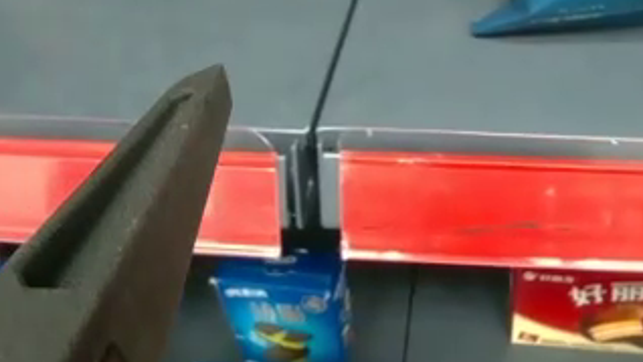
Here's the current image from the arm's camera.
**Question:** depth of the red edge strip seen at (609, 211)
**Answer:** ~22.7 centimetres.

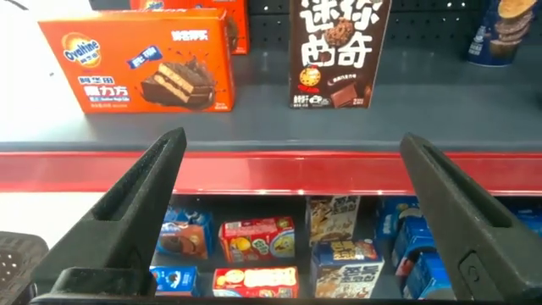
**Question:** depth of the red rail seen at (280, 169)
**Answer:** ~25.9 centimetres.

